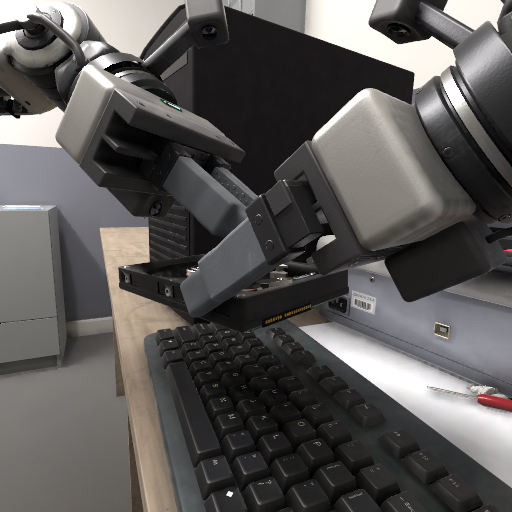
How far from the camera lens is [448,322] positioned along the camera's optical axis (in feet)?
1.067

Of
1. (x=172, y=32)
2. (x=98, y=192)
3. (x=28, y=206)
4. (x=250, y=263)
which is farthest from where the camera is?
(x=98, y=192)

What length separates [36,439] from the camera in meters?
1.276

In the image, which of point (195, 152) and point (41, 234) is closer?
point (195, 152)

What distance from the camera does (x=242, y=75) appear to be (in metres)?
0.392

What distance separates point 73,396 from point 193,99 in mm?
1595

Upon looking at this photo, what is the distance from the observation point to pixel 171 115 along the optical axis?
203mm

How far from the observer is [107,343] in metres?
2.069

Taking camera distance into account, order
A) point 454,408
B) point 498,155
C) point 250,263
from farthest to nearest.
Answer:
point 454,408, point 250,263, point 498,155

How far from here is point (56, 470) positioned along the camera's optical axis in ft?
3.741

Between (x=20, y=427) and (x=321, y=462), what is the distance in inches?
62.07

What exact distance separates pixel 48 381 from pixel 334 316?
67.08 inches

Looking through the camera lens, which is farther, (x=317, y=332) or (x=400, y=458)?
(x=317, y=332)

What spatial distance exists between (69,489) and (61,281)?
1230mm

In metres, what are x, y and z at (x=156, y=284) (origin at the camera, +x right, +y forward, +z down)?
(-0.066, 0.231, 0.019)

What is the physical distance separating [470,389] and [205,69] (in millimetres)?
397

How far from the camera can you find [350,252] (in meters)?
0.119

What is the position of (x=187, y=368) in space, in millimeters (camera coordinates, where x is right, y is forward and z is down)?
(-56, 286, 92)

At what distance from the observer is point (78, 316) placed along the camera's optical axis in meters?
2.146

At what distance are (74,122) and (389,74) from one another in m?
0.491

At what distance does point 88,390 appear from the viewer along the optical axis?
1590 mm

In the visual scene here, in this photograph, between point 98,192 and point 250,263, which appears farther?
point 98,192

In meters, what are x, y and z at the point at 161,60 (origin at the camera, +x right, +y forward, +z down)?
(-0.063, 0.234, -0.131)
